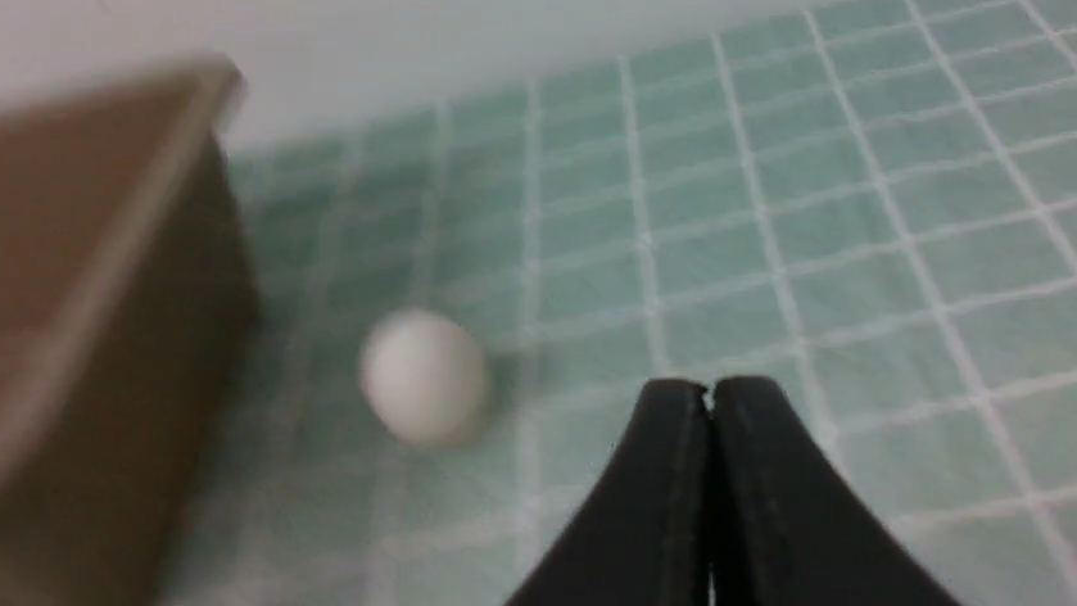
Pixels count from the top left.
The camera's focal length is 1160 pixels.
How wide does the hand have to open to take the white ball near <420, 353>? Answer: 1.6 in
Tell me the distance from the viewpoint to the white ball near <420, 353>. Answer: 15.2 in
